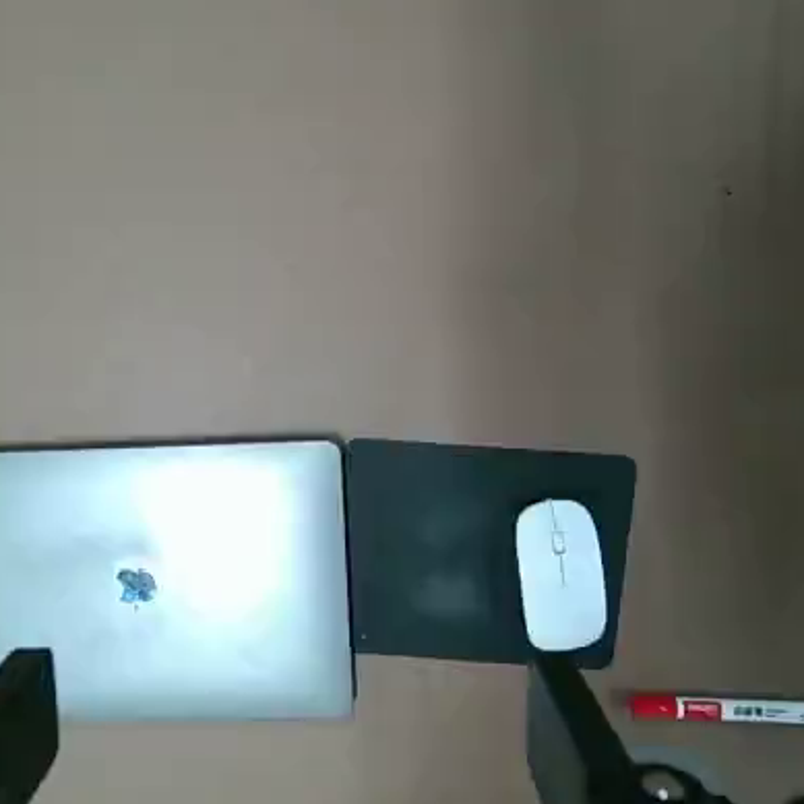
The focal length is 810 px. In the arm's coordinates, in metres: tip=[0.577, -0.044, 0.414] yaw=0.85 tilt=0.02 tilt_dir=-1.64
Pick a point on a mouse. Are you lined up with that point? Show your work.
Mouse: pixel (565, 592)
Going straight down, the gripper lands at: (350, 390)
Offset right in the image ≈ 0.150 m
Offset up in the image ≈ -0.140 m
Image right, in the arm's axes = (cos(yaw), sin(yaw)) = (cos(0.85), sin(0.85)) = (0.660, 0.751)
Image up, in the arm's axes = (-sin(yaw), cos(yaw)) = (-0.751, 0.660)
Move = offset right × image right + offset up × image up = 0.150 × (0.660, 0.751) + (-0.140) × (-0.751, 0.660) = (0.204, 0.020) m
Goal = tip + move = (0.577, -0.044) + (0.204, 0.020) = (0.781, -0.024) m
Distance to move = √(0.204² + 0.020²) = 0.205 m
Lined up (within 0.02 m)? 0.205 ≥ 0.02, so no
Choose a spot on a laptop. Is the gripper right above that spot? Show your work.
Laptop: pixel (178, 571)
Going straight down, the gripper lands at: (350, 390)
Offset right in the image ≈ -0.126 m
Offset up in the image ≈ -0.132 m
Image right, in the arm's axes = (cos(yaw), sin(yaw)) = (cos(0.85), sin(0.85)) = (0.660, 0.751)
Image up, in the arm's axes = (-sin(yaw), cos(yaw)) = (-0.751, 0.660)
Move = offset right × image right + offset up × image up = -0.126 × (0.660, 0.751) + (-0.132) × (-0.751, 0.660) = (0.016, -0.182) m
Goal = tip + move = (0.577, -0.044) + (0.016, -0.182) = (0.593, -0.226) m
Distance to move = √(0.016² + (-0.182)²) = 0.183 m
Lined up (within 0.02 m)? 0.183 ≥ 0.02, so no
